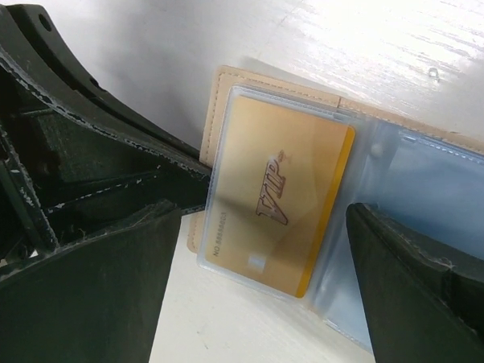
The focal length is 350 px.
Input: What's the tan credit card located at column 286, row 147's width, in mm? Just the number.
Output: 56
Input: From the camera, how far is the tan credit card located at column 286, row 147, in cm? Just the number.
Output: 15.2
